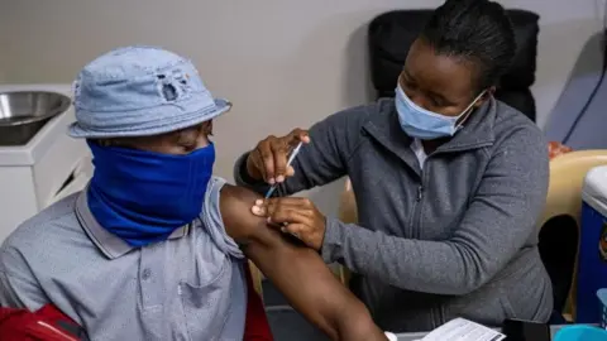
<question>Give me the range from the camera to the denim bucket hat located at (x=141, y=95).</question>
<answer>approximately 6.8 feet</answer>
<question>What distance is the mask ear loop located at (x=468, y=110) from the camera at?</question>
<answer>approximately 8.0 feet</answer>
<question>which one is more distant point (x=283, y=210) or point (x=321, y=148)</question>
<answer>point (x=321, y=148)</answer>
<question>Can you tell me whether point (x=460, y=157) or the blue cloth face mask located at (x=147, y=191) is closer to the camera?</question>
<answer>the blue cloth face mask located at (x=147, y=191)</answer>
